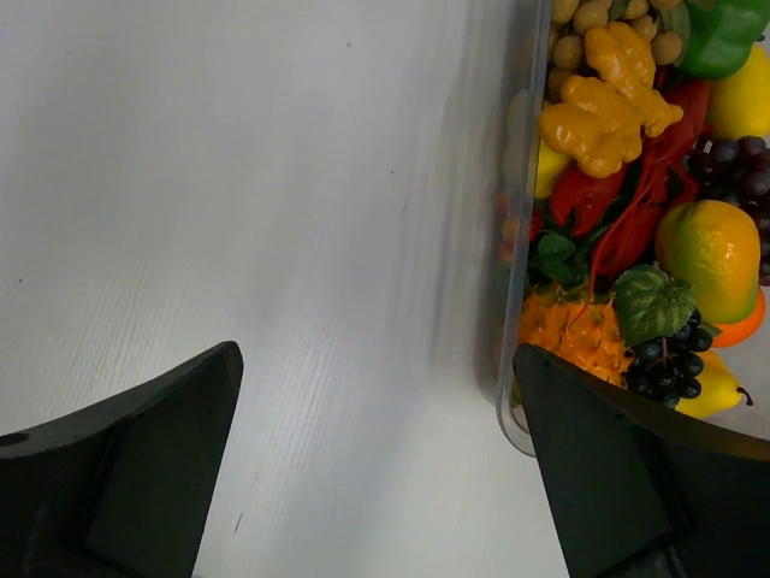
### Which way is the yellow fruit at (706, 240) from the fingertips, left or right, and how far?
23.1 cm to the right

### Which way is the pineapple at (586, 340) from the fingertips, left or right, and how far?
14.2 cm to the right

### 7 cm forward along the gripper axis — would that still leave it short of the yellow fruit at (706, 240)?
yes

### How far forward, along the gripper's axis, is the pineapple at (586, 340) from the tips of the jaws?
approximately 10.8 cm

